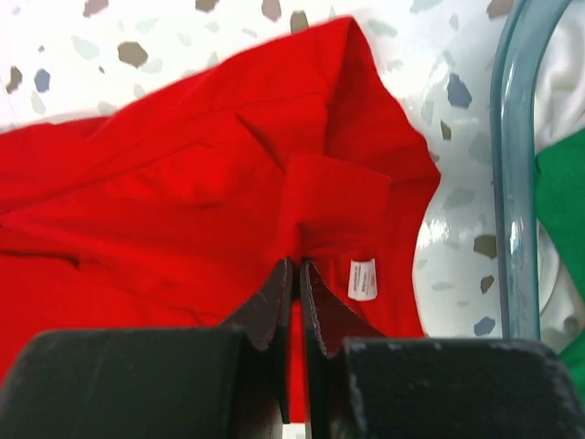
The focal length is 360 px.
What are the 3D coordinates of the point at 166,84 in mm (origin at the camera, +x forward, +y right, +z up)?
(236, -88, 93)

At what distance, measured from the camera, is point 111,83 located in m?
0.241

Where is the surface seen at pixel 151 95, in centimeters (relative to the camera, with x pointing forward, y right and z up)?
(23.3, -9.7, 8.5)

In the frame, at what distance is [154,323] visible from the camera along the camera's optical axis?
0.269 metres

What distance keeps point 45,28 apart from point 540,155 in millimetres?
304

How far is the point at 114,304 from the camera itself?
272 mm

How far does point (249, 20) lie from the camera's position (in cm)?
22.1

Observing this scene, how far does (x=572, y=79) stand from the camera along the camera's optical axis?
15.7 centimetres

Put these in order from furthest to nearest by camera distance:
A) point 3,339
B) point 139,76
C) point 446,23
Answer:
point 3,339, point 139,76, point 446,23

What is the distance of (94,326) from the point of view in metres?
0.274

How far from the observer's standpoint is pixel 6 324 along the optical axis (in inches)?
11.04

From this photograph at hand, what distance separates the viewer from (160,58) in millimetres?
233

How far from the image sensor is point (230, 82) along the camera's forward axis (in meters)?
0.223

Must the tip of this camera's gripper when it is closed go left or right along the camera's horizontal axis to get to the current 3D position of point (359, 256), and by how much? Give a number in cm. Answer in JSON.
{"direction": "right", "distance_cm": 4.0}

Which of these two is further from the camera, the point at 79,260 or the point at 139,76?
the point at 79,260

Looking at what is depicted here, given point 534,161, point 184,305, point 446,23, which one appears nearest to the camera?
point 534,161

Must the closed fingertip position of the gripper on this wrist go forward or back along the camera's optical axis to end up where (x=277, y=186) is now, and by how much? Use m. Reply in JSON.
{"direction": "forward", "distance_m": 0.086}

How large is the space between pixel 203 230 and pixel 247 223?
0.104 ft

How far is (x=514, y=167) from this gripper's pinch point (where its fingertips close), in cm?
10.2

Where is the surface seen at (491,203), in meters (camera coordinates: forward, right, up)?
(0.226, 0.121, 0.014)

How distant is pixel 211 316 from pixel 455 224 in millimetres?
180

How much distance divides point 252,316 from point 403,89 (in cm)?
18.4

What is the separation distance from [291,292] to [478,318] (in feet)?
0.622

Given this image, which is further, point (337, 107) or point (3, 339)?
point (3, 339)

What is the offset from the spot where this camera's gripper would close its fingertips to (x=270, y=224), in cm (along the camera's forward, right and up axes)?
(9.3, -1.9, 1.8)

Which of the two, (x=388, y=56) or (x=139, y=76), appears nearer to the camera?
(x=388, y=56)

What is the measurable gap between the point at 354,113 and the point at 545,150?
109mm
